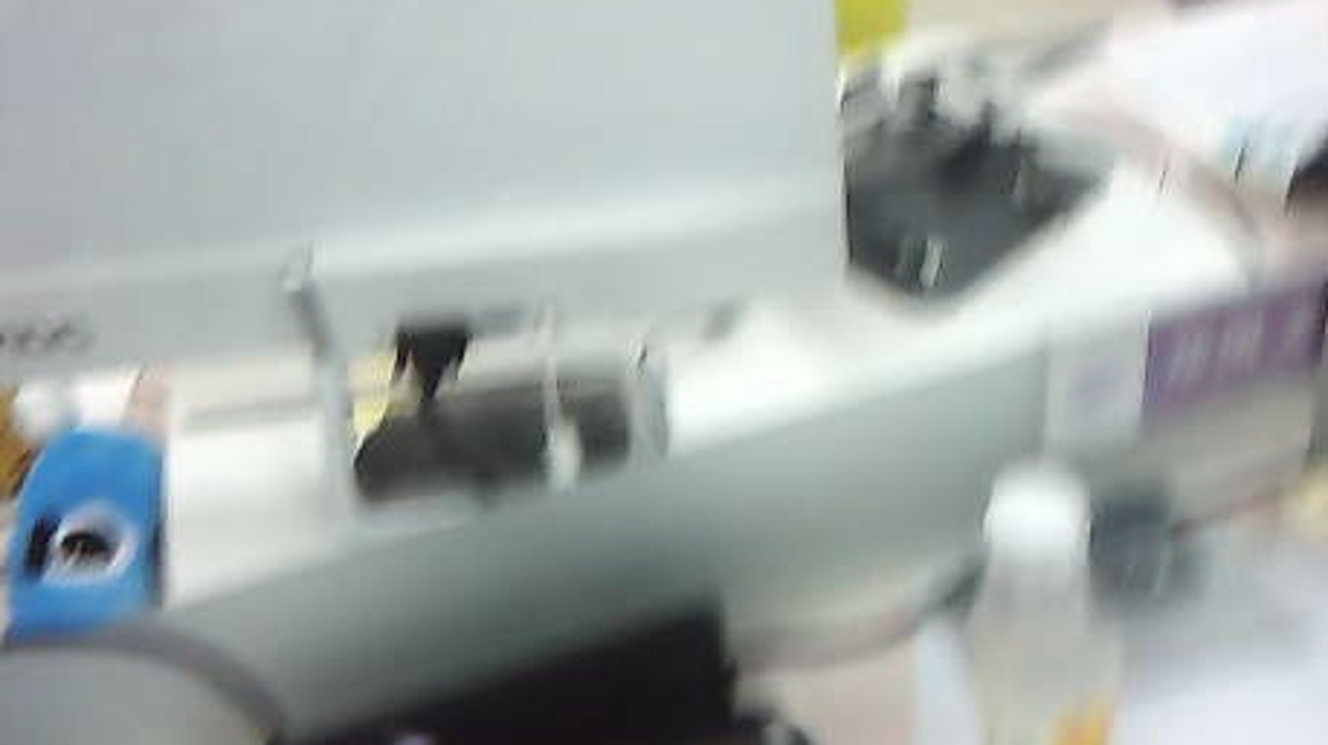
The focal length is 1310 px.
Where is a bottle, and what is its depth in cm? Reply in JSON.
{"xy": [1048, 665], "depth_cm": 56.0}
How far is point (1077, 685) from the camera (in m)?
0.564
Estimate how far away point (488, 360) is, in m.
0.775
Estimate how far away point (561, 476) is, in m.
0.685
